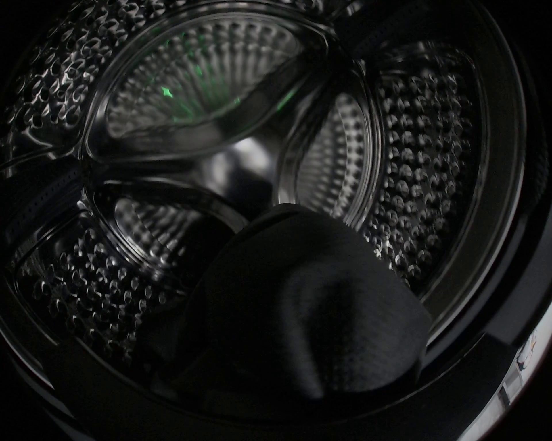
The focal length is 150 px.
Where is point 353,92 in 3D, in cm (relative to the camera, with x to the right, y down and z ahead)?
(12.9, -21.2, 18.1)

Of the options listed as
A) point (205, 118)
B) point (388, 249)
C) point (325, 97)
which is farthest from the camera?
point (388, 249)

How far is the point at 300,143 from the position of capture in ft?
0.589

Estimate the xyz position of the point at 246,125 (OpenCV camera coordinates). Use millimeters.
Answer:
(-34, -108, 151)

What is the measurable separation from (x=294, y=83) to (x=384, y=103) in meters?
0.162

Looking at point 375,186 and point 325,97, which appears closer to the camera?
point 325,97

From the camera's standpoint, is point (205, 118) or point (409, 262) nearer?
point (205, 118)

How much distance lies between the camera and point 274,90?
0.146 metres

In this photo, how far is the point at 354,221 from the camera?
296mm

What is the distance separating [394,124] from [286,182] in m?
0.217

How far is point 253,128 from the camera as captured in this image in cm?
15.4

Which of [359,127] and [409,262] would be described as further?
[359,127]

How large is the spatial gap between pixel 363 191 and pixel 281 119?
8.82 inches

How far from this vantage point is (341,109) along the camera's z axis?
8.08 inches

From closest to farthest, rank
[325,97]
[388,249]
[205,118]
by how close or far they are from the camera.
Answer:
[205,118], [325,97], [388,249]

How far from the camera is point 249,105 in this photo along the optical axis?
144 mm

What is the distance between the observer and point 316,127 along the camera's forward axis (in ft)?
0.597

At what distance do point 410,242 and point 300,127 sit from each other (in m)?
0.239

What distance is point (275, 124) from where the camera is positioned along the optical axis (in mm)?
159

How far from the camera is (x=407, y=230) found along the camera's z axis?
193 mm

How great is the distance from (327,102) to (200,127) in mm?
179

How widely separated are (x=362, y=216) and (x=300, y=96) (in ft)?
0.813

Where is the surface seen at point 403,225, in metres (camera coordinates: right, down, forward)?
(0.212, 0.009, 0.202)
